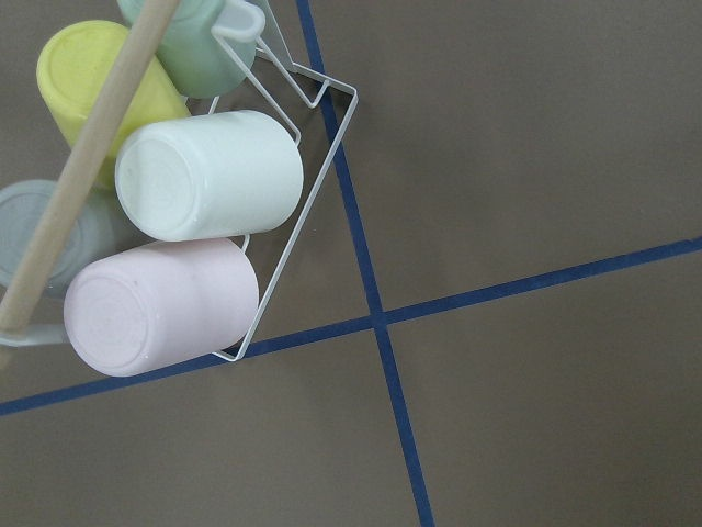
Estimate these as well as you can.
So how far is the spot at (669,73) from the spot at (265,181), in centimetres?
31.6 centimetres

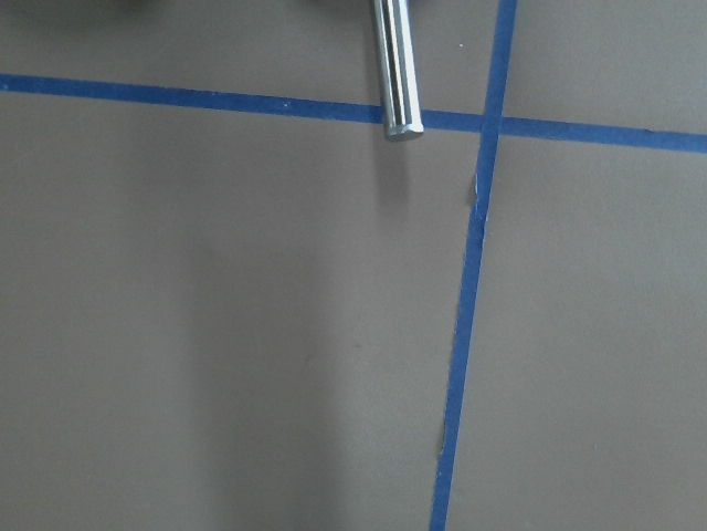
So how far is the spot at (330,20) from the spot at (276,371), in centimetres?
21.0 centimetres

